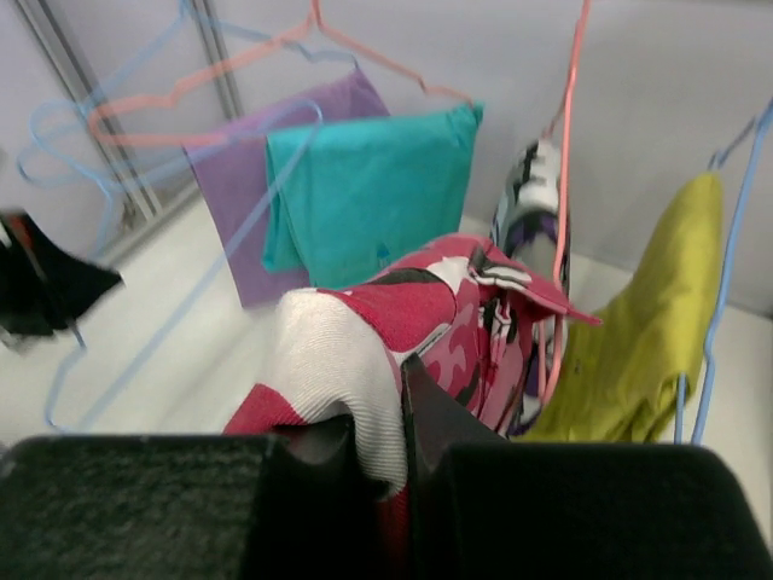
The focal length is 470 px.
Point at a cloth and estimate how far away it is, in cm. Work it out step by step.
Pixel: (377, 187)
Endpoints: (363, 119), (384, 260)
Span in pixels = sqrt((384 - 363)^2 + (260 - 119)^2) = 143 px
Real span: about 17.1 cm
Distance from the camera = focal length * real span / span in pixels = 470 * 17.1 / 143 = 56.2 cm
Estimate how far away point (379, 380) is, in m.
0.099
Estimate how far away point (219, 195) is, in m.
0.574
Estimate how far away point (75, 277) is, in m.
0.397
